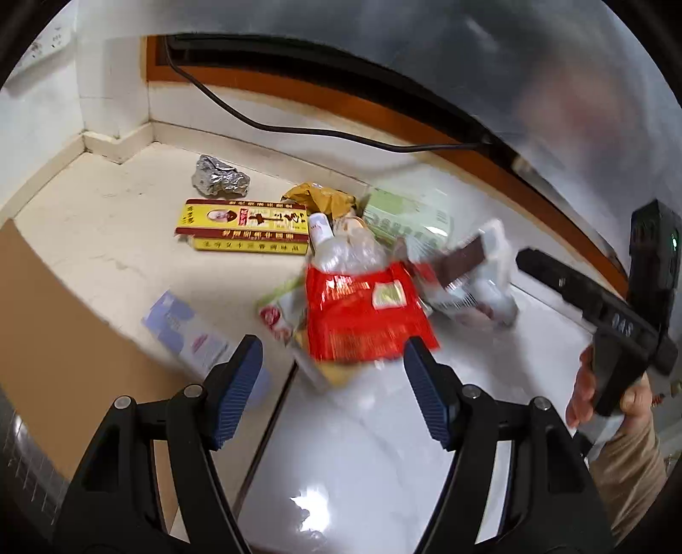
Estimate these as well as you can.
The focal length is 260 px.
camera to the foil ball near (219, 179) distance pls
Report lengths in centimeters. roughly 27.4 centimeters
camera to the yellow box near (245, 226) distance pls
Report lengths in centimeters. roughly 25.4 centimeters
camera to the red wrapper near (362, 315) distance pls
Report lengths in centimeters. roughly 19.5 centimeters
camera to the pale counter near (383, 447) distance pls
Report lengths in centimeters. roughly 18.3 centimeters
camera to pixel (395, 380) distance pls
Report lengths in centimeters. roughly 22.3 centimeters
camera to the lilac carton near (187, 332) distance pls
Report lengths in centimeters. roughly 16.7 centimeters
